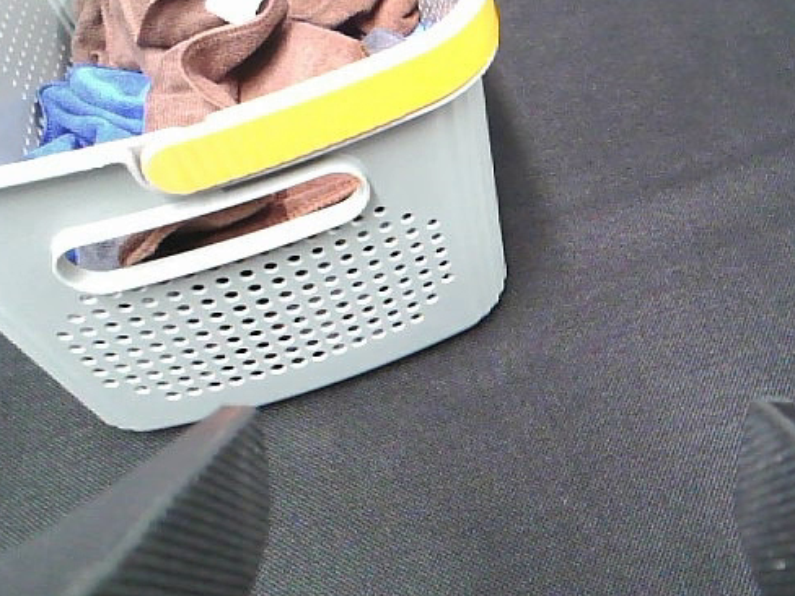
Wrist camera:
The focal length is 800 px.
**Question:** Say the move that gets the fingers lined up with the towel @ (225, 33).
**Answer:** Left: 0.143 m and up: 0.027 m.

**Question:** Is the blue cloth @ (83, 111) positioned less than 0.56 m from the arm's fingertips?
**Answer:** Yes.

**Question:** how far forward along the gripper's axis is the towel @ (225, 33) relative to the finger tips
**Answer:** 0.350 m.

